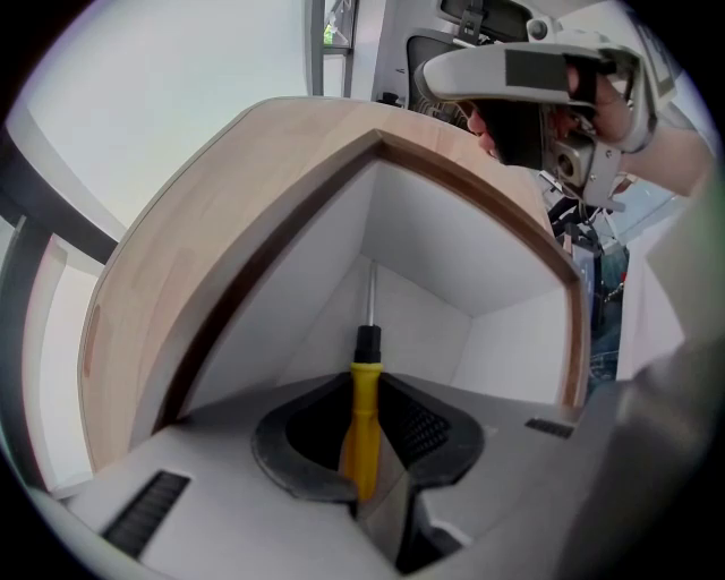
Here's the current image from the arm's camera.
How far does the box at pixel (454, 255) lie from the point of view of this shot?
about 9.0 cm

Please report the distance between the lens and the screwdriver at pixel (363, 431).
about 8.9 cm

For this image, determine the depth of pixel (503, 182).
about 23.1 cm

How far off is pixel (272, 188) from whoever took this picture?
about 16.2 cm

